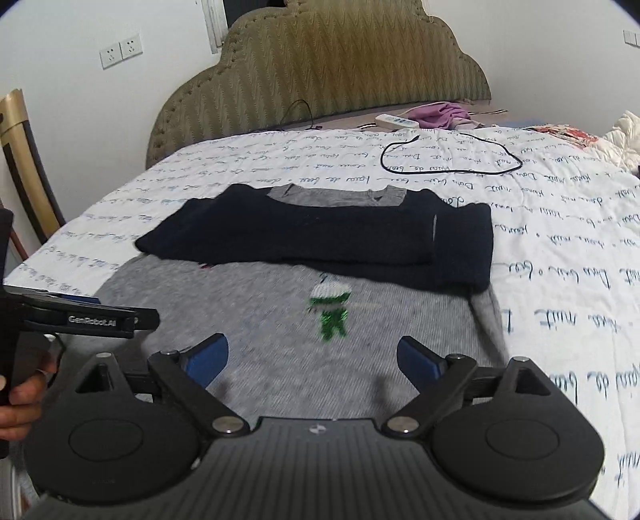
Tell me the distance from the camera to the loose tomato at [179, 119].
There isn't a loose tomato in this view.
At which pixel can you see the navy sleeves, and how far away, in millimeters?
[320, 236], 311 mm
The grey sweater at [272, 340] further away than the spot at [213, 44]? Answer yes or no.
no
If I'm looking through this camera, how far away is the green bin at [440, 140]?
I can't find the green bin in this picture.
